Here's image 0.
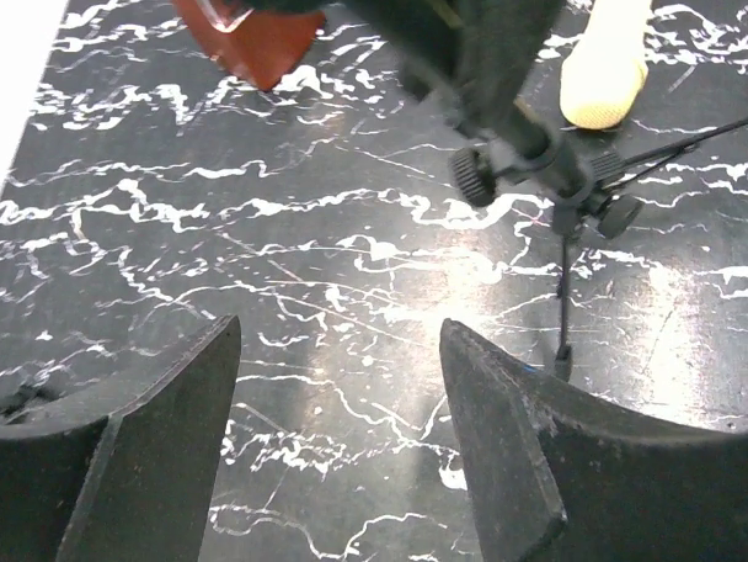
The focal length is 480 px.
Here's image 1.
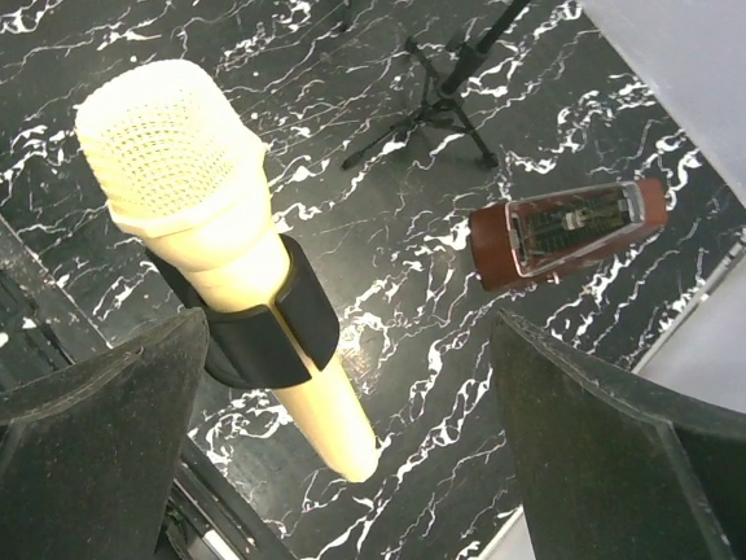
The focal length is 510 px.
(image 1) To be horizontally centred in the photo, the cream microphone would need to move right.
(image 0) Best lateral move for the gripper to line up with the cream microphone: right.
